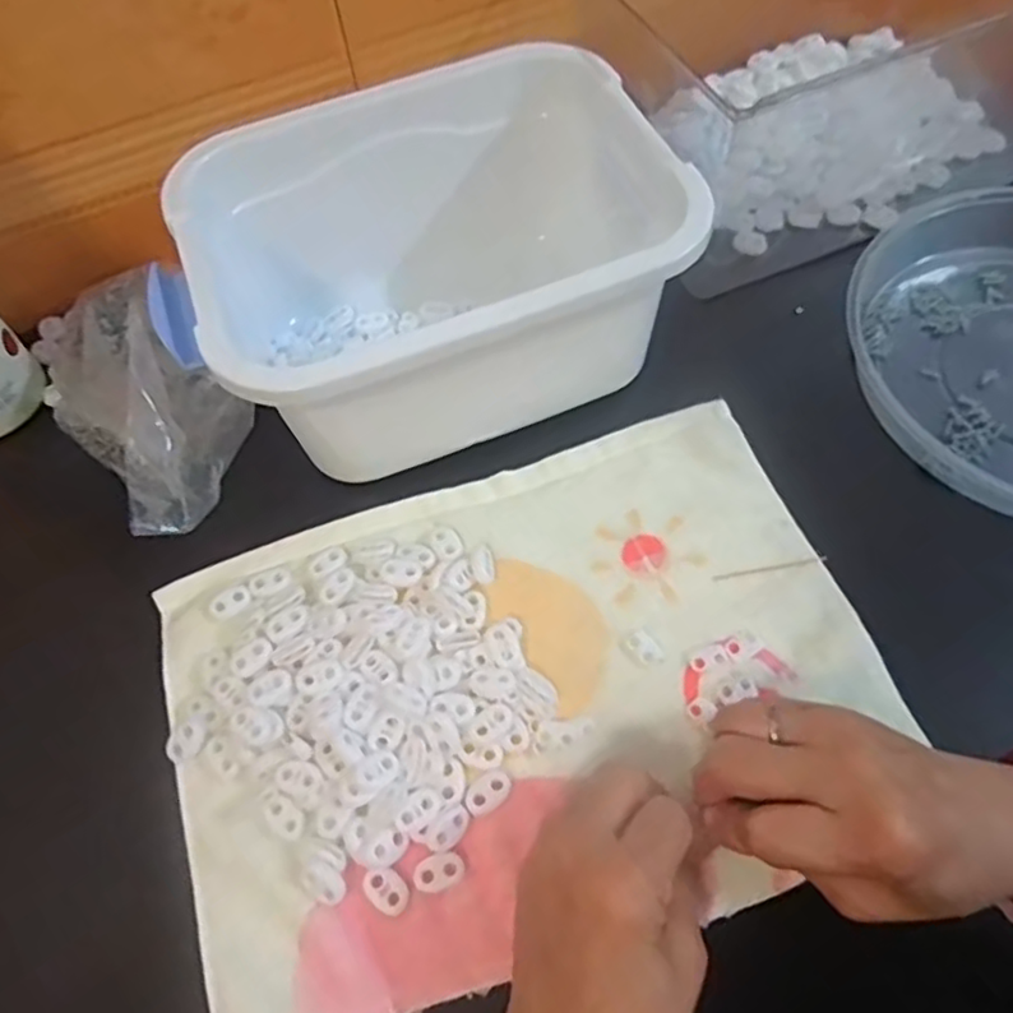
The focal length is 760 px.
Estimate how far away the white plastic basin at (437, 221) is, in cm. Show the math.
Edges: (198, 349), (710, 190)
True size ~ 29.8 cm
Size in the image = sqrt((710 - 198)**2 + (349 - 190)**2) = 536 px
Depth = focal length * true size / size in the image = 760 * 29.8 / 536 = 42.3 cm
